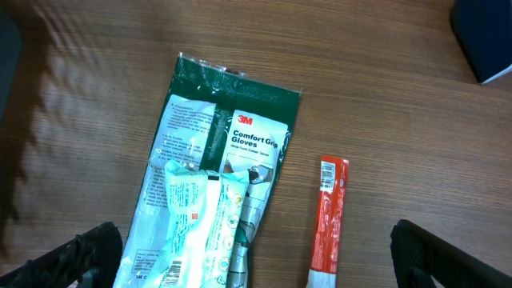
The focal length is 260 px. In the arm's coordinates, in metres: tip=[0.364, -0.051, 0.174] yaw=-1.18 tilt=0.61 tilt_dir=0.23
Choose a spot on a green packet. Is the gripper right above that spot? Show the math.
Green packet: pixel (226, 122)
Going straight down, the gripper lands at: (237, 203)
Offset right in the picture ≈ -0.012 m
Offset up in the picture ≈ 0.081 m
Picture right, in the arm's axes = (cos(yaw), sin(yaw)) = (cos(-1.18), sin(-1.18)) = (0.381, -0.925)
Picture up, in the arm's axes = (-sin(yaw), cos(yaw)) = (0.925, 0.381)
Move = offset right × picture right + offset up × picture up = -0.012 × (0.381, -0.925) + 0.081 × (0.925, 0.381) = (0.070, 0.042) m
Target = tip + move = (0.364, -0.051) + (0.070, 0.042) = (0.434, -0.009) m
Distance to move = √(0.070² + 0.042²) = 0.082 m
Lined up (within 0.02 m)? 0.082 ≥ 0.02, so no
